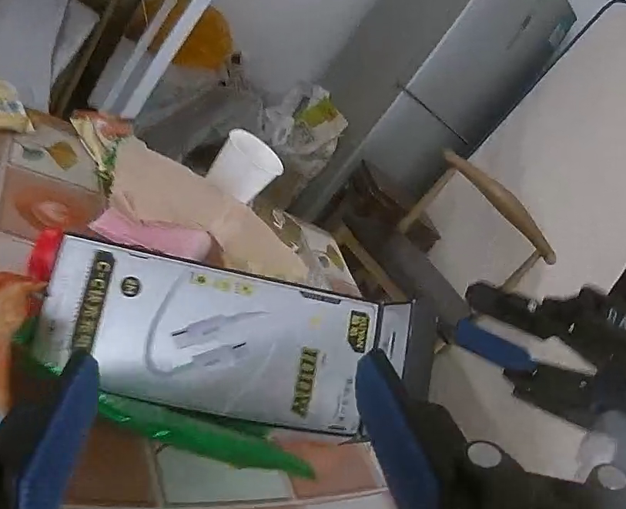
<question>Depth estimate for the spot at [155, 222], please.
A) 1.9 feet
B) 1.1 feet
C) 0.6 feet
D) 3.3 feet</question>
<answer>B</answer>
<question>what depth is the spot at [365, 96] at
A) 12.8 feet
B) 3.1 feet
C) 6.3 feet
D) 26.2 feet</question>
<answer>C</answer>
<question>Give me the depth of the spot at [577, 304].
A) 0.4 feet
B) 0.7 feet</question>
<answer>B</answer>
